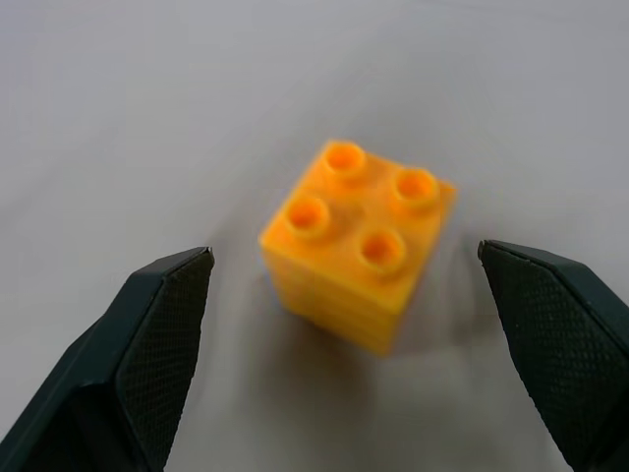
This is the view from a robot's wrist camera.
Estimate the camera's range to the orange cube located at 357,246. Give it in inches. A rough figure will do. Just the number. 3
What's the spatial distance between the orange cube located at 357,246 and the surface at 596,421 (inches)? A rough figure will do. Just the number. 2
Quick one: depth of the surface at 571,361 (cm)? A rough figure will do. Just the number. 7
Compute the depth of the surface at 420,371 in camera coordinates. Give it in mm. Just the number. 98
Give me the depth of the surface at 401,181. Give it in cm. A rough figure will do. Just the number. 9
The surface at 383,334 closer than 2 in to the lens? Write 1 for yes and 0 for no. 0
